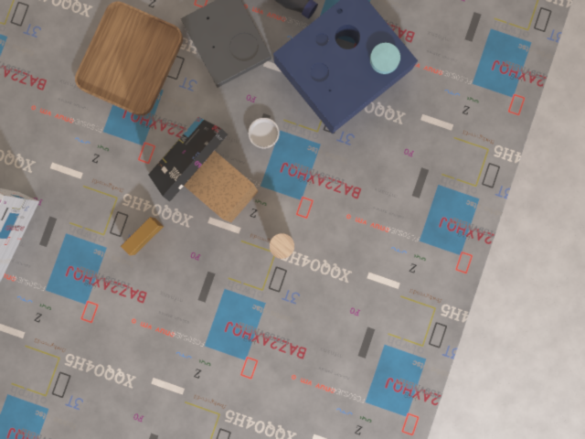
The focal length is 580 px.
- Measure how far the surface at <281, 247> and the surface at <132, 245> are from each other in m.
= 0.25
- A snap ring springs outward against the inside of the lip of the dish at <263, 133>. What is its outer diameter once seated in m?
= 0.05
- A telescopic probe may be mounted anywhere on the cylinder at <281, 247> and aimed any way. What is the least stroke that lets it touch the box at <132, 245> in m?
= 0.19
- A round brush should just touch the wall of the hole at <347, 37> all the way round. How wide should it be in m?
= 0.04
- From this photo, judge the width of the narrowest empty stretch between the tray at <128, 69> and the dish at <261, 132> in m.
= 0.17
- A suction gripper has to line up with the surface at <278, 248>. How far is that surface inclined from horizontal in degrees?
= 0
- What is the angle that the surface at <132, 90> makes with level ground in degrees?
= 0
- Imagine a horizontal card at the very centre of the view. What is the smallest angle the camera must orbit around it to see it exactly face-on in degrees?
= 3
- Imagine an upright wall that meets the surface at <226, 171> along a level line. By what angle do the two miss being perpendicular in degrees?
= 0
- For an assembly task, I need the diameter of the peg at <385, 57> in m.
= 0.05
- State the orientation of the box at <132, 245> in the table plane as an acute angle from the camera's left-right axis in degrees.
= 45
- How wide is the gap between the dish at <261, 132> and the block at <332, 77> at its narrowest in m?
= 0.07
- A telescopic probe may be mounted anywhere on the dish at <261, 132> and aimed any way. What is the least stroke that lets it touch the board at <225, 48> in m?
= 0.09
